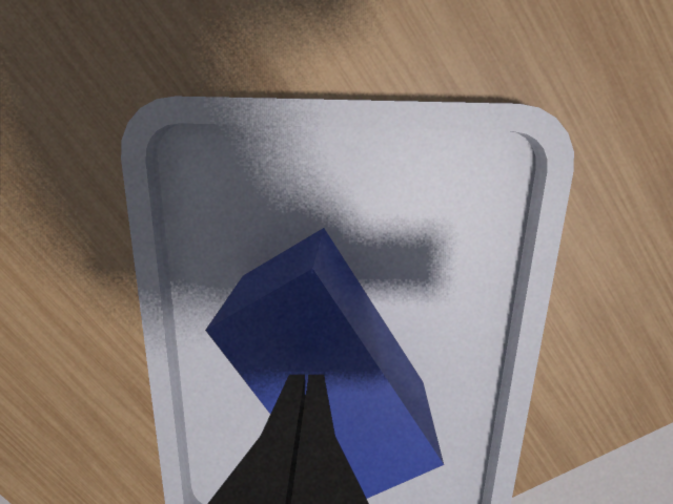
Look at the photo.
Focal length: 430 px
Operator: Say which is nearer to the lens: the tray located at [400, 232] or the block located at [340, 342].
Robot: the block
Operator: Looking from the camera, how much further away is the spot at pixel [137, 309] than the spot at pixel [481, 74] in cm?
Robot: approx. 2.9 centimeters
Operator: Please report the distance between the lens and the spot at pixel [105, 0]. [cm]
Robot: approx. 12.6 centimeters
Operator: Compute the depth of the spot at pixel [117, 404] in camera coordinates. [cm]
Robot: approx. 17.0 centimeters
Operator: Guess how far the spot at pixel [646, 232] is from the lens. [cm]
Robot: approx. 14.1 centimeters
Operator: How far away from the viewer does the spot at pixel [532, 222] sit in cm?
Robot: approx. 13.4 centimeters
Operator: Estimate the camera's range to the spot at pixel [399, 14]. [cm]
Robot: approx. 12.4 centimeters
Operator: Please give distance of the block located at [340, 342] from the spot at pixel [399, 14]. [cm]
Robot: approx. 9.4 centimeters
